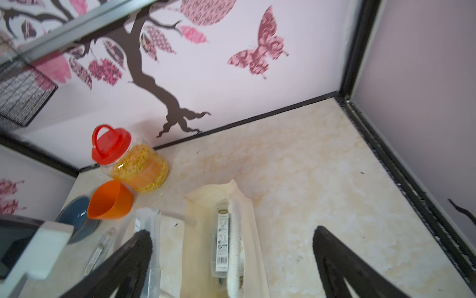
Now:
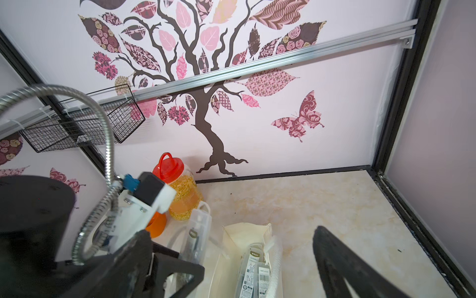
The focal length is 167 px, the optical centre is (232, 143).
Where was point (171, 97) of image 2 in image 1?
[83, 48]
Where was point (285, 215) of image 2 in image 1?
[256, 163]
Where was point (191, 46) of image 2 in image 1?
out of view
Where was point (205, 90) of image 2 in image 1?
[127, 28]
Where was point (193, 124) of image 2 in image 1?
[131, 81]
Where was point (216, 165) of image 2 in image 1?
[177, 125]
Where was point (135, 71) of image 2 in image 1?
[4, 12]
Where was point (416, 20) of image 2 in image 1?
out of view
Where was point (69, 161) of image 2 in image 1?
out of view
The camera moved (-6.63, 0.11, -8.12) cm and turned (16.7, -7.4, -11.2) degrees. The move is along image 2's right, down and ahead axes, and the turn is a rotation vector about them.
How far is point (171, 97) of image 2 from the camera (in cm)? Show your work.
In image 1: (83, 48)
Lens distortion: small, but non-square pixels can throw off triangulation
Estimated depth ~ 65.4 cm
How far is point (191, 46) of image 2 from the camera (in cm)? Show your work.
In image 1: out of view, so can't triangulate
Estimated depth ~ 53.1 cm
